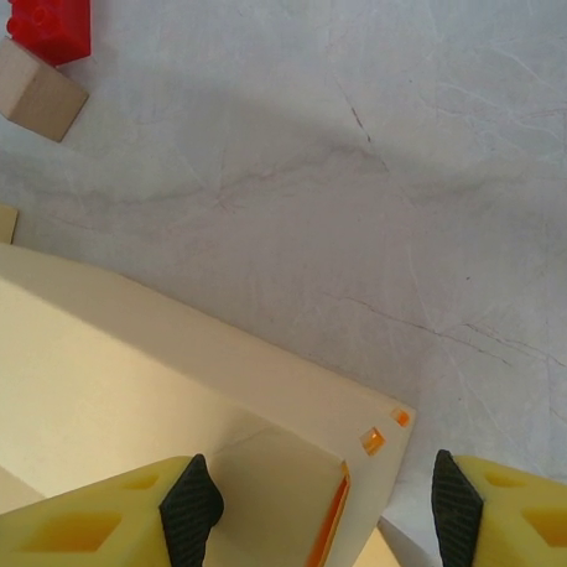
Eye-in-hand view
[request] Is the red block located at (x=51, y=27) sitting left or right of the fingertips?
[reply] left
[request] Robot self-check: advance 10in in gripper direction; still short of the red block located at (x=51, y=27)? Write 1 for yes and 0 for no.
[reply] 0
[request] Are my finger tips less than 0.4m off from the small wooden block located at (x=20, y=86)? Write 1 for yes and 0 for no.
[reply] 1
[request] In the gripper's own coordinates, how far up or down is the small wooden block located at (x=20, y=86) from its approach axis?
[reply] 2.5in up
